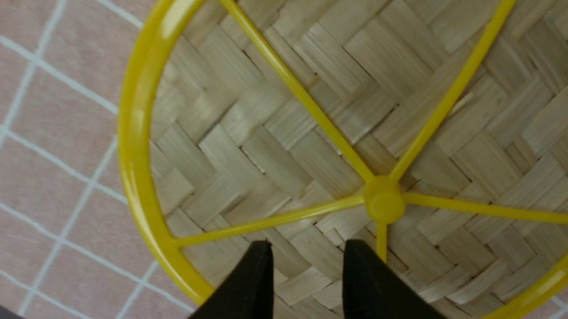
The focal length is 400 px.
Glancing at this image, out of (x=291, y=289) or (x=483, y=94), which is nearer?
(x=483, y=94)

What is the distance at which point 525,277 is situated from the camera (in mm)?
177

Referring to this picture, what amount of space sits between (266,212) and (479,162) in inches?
3.58

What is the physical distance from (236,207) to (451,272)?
10.0cm

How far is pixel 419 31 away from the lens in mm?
148

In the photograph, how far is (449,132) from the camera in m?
0.158

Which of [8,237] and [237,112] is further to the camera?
[8,237]

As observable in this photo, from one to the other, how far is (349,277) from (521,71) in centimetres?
10.3

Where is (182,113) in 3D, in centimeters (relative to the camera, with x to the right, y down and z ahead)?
(-4.7, -2.3, 17.1)

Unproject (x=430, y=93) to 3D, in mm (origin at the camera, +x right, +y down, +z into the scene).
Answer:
(53, -28, 154)

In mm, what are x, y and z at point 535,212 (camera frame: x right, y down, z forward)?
(99, 18, 165)

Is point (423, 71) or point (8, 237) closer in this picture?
point (423, 71)

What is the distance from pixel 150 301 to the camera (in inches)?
8.57

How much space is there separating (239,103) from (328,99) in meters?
0.036

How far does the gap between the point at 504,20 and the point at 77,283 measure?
0.768ft

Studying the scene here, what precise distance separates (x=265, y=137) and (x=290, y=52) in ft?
0.118

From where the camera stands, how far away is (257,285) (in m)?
0.090

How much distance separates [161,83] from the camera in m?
0.168

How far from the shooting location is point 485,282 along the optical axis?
180mm

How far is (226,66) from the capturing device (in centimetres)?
16.2

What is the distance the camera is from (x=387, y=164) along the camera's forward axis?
0.542 feet
